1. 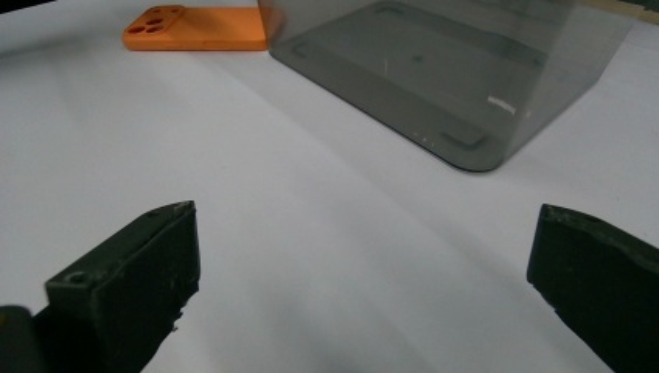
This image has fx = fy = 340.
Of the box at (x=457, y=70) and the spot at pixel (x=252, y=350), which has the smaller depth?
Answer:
the spot at pixel (x=252, y=350)
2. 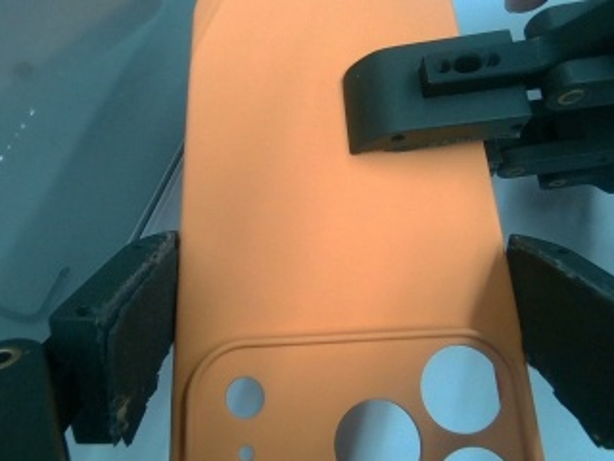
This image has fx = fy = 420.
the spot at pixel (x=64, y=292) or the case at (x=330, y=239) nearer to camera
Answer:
the case at (x=330, y=239)
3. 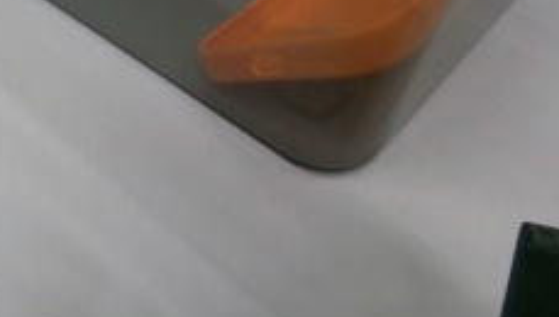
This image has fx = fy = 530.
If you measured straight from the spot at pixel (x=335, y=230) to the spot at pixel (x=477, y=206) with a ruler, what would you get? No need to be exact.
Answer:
45 millimetres
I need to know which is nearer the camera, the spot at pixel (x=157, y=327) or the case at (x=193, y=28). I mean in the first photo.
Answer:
the spot at pixel (x=157, y=327)
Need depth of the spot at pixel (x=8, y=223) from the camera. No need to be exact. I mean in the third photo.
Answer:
143 millimetres
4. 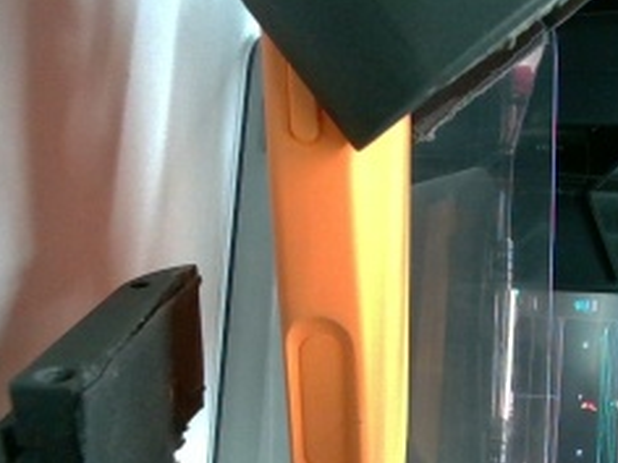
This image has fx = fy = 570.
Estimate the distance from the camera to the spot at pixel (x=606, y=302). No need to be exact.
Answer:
1520 millimetres
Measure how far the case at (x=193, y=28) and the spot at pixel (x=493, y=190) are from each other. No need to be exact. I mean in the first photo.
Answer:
305 millimetres
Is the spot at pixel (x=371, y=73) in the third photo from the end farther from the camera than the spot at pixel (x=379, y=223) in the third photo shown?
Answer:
no
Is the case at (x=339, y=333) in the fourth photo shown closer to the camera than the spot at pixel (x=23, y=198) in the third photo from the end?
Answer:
yes
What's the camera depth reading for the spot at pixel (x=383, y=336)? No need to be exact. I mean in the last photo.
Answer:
66 millimetres
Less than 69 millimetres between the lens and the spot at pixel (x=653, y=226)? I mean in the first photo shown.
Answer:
no
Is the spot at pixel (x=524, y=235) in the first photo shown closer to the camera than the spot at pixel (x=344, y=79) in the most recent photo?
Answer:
no
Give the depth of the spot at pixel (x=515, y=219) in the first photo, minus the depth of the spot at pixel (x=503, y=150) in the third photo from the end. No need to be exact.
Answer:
53 millimetres
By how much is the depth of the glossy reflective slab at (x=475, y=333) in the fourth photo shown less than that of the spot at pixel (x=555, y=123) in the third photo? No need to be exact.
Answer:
28 millimetres
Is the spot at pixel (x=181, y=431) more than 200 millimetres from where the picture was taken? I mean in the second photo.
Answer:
no
